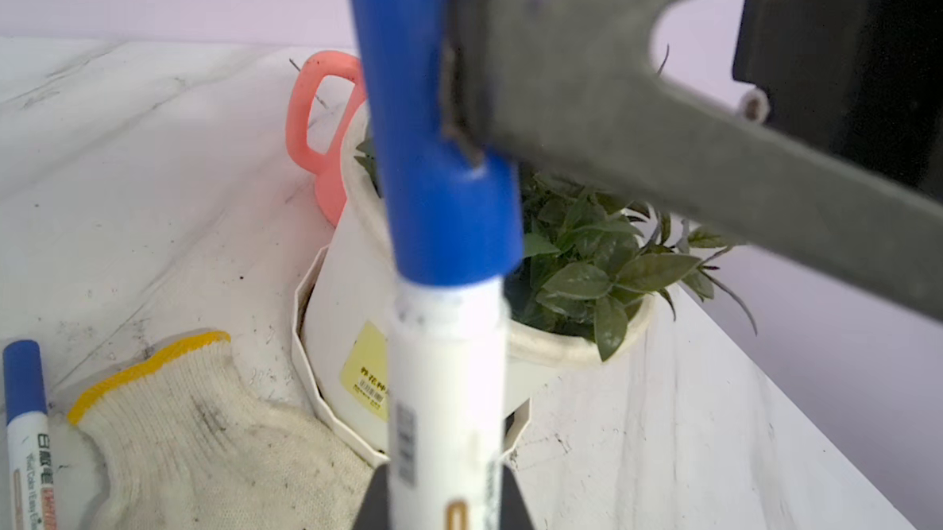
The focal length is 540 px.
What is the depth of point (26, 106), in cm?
34.4
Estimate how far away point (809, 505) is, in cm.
42.8
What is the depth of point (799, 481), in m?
0.44
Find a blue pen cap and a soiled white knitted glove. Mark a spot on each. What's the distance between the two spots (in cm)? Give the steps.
Blue pen cap: at (23, 353), depth ≈ 24.0 cm
Soiled white knitted glove: at (218, 529), depth ≈ 23.2 cm
Gap across the image ≈ 11.4 cm
Depth gap = 24.0 - 23.2 = 0.8 cm
Distance = √(gap across the image² + depth gap²) = √(11.4² + 0.8²) = 11.4 cm
